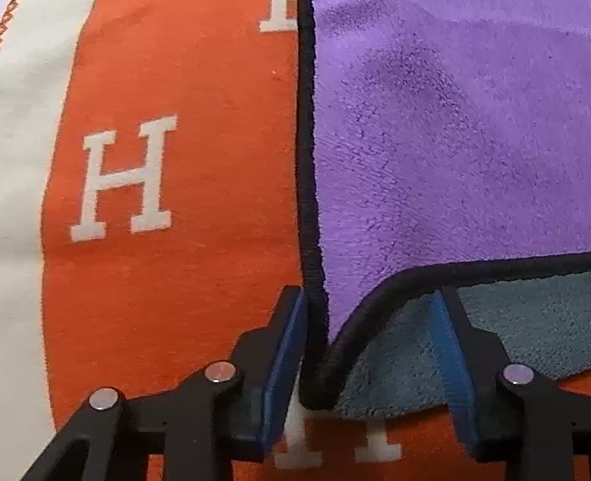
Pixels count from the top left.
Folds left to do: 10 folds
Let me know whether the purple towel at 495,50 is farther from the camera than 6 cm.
yes
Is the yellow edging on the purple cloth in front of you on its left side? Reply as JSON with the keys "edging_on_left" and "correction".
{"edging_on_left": true, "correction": "The edging is black, not yellow."}
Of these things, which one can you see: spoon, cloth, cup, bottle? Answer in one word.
Cloth
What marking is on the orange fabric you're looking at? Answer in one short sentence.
It has pale block letter H markings.
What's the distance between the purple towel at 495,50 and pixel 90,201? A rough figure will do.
18 cm
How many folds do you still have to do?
10 folds
